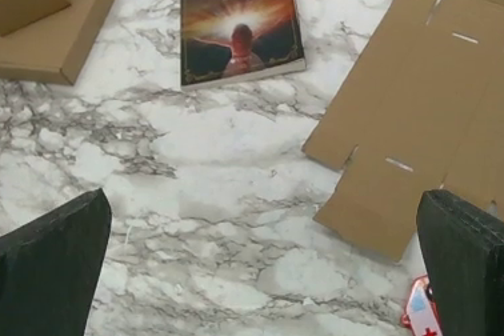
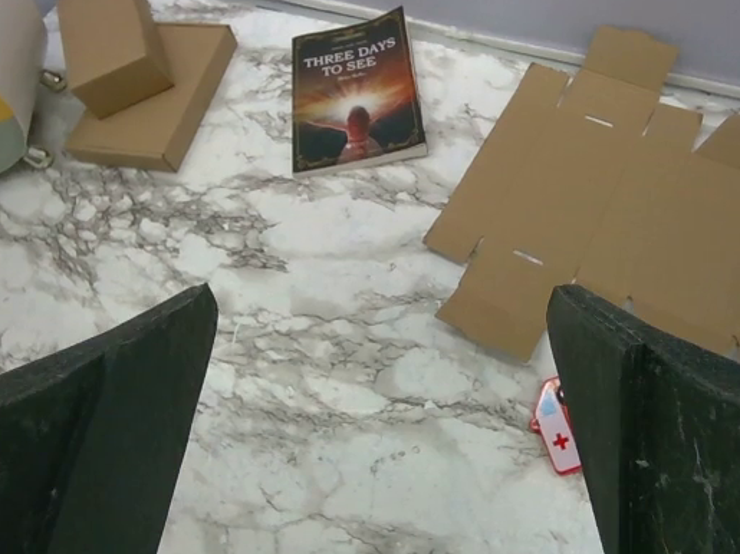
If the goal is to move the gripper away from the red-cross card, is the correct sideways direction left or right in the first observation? Left
